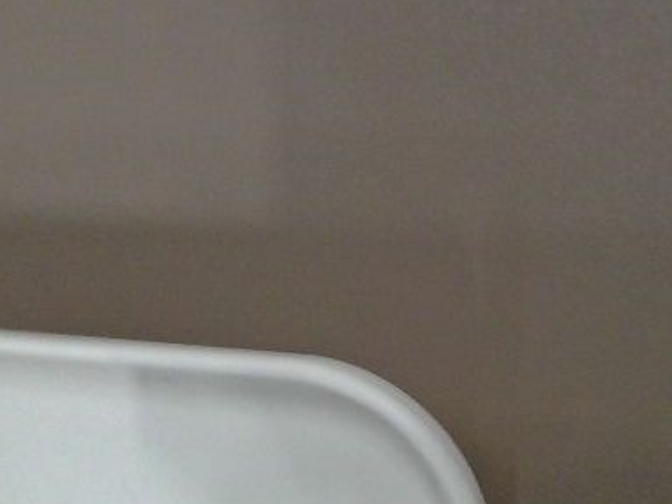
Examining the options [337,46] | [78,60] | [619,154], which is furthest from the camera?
[78,60]

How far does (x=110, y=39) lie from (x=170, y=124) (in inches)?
0.96

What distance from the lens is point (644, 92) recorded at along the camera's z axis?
0.485 feet

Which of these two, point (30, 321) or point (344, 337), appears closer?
point (344, 337)

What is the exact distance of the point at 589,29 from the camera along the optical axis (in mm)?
151

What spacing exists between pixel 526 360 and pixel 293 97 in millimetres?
74

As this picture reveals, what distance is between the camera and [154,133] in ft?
0.635

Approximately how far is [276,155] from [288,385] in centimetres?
5.0

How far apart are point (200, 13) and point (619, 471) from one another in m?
0.132

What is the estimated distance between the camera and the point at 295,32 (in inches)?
6.92

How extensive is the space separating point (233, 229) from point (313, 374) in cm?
3.8

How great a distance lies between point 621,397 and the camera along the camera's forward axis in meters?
0.155

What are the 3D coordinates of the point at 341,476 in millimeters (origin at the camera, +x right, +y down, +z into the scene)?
(1, 49, 177)

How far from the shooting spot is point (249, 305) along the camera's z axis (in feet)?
0.618

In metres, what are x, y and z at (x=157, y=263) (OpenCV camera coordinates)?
(-0.042, 0.003, 0.198)

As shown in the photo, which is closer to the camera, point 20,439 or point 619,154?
point 619,154

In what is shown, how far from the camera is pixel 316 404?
17.9 centimetres

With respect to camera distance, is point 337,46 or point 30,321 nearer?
point 337,46

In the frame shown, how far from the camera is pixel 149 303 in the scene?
0.200 metres

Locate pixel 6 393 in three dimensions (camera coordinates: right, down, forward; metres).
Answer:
(-0.080, 0.035, 0.205)

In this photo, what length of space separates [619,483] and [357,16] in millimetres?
109

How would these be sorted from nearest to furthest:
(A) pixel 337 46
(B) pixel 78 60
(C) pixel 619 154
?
1. (C) pixel 619 154
2. (A) pixel 337 46
3. (B) pixel 78 60

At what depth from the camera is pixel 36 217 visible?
21.1cm
